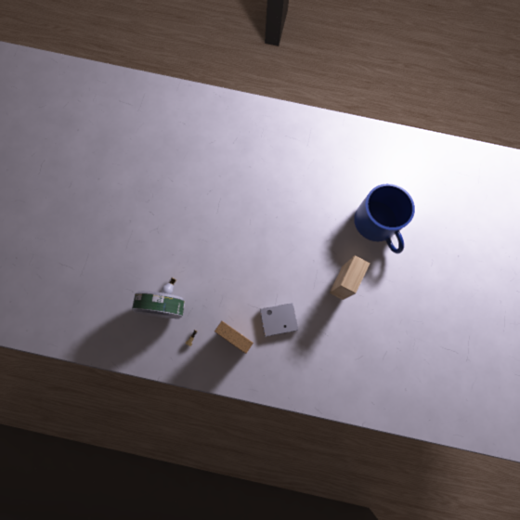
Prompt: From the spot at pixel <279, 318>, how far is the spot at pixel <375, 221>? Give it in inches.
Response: 9.7

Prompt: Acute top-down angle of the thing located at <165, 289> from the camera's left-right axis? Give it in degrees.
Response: 61

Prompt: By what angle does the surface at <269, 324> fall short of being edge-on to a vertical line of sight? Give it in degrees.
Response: 90

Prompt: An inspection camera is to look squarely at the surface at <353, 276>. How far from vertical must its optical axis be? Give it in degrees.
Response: 0

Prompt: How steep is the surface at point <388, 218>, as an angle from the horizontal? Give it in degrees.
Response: 0

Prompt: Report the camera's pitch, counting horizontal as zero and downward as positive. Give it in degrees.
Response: 76

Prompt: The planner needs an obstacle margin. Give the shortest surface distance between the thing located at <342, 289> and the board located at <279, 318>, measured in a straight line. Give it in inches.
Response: 2.9

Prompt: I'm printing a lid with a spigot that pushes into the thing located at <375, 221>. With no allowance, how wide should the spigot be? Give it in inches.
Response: 3.2

